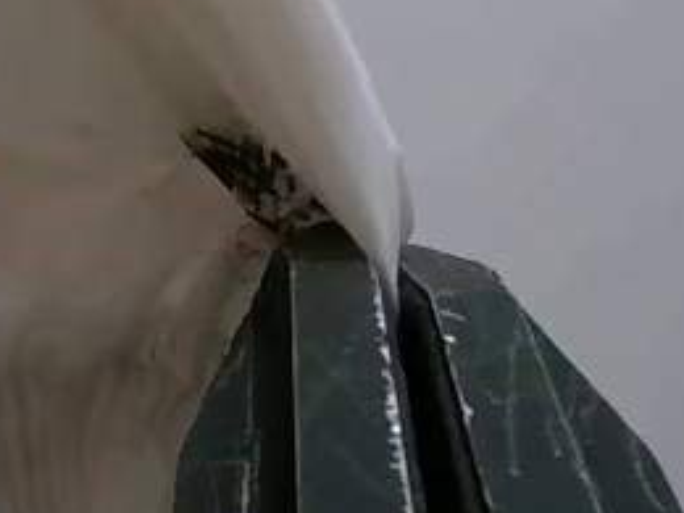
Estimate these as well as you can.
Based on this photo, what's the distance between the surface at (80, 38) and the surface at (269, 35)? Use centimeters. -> around 2.3 cm
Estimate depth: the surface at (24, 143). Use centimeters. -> around 9.8 cm
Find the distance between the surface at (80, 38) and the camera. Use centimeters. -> around 9.1 cm
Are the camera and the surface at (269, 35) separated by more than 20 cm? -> no
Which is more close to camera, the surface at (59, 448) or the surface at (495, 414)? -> the surface at (495, 414)
